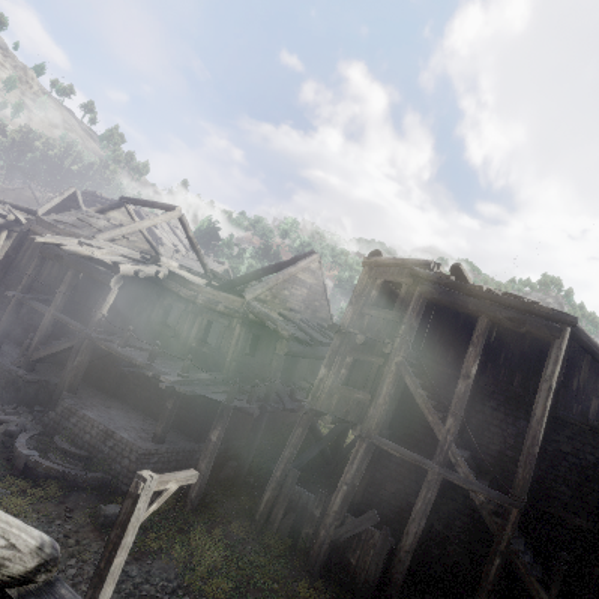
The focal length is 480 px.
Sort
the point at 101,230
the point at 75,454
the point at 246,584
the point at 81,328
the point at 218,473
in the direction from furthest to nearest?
the point at 101,230, the point at 81,328, the point at 218,473, the point at 75,454, the point at 246,584

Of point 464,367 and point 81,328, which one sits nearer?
point 464,367

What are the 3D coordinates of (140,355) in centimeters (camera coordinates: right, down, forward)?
(-566, 204, 1880)

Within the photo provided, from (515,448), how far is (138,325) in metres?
15.7

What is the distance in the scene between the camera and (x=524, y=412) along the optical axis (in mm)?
15114

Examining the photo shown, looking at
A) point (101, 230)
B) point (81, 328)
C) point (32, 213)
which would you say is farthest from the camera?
point (32, 213)

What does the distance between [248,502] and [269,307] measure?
7.63m

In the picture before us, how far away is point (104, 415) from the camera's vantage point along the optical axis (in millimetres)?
18649

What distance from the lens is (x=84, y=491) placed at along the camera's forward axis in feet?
52.7

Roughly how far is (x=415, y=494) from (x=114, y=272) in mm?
13996

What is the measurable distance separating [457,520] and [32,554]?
14.3 metres

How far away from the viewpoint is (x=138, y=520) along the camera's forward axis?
28.8ft

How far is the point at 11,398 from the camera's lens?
803 inches

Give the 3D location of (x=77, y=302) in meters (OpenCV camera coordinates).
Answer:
(-9.85, 0.12, 23.62)

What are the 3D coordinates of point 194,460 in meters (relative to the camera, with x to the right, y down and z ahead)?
(-3.62, 5.79, 18.24)

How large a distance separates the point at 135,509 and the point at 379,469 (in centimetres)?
1009

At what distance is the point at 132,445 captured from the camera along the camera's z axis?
53.7 feet

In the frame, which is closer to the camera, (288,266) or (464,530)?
(464,530)

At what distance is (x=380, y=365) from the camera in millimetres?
15601

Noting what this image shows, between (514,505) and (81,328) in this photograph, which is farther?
(81,328)

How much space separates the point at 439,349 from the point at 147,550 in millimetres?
10762

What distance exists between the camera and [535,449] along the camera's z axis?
42.1 feet

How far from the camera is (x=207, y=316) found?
20.1 m
